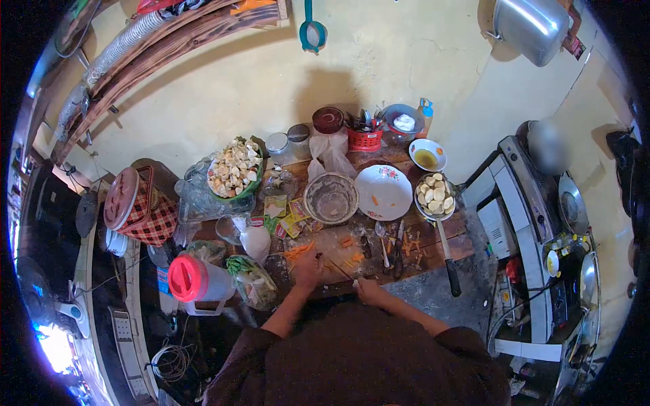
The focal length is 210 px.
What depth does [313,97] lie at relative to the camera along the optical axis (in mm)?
672

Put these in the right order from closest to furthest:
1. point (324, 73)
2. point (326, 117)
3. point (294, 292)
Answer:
1. point (294, 292)
2. point (324, 73)
3. point (326, 117)

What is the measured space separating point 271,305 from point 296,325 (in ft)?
0.367

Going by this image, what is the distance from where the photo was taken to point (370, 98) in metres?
0.698

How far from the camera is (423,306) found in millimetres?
1227

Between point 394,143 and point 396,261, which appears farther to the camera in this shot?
point 394,143

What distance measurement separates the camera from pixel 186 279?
41.9 cm

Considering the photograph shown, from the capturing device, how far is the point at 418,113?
2.370ft

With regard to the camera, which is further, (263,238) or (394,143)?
(394,143)

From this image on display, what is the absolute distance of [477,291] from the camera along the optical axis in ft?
4.130

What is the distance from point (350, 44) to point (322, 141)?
320 mm

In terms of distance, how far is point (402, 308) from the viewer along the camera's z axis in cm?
45.7

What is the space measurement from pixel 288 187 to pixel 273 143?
0.613 feet

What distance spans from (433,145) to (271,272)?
792 mm

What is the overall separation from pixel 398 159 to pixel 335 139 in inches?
12.91

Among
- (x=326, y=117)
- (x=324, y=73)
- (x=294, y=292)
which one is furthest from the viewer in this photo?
(x=326, y=117)

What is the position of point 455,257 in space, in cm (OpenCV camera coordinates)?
(46.8, 22.1, 65.2)

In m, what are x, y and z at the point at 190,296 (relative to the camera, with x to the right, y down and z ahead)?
(-0.356, 0.252, 0.403)

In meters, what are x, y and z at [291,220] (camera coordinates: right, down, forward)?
(-0.133, 0.078, 0.721)

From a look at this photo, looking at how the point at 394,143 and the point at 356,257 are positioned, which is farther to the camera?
the point at 394,143

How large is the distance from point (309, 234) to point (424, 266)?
0.404 meters

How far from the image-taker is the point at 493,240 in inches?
52.74

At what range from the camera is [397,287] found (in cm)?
130.8
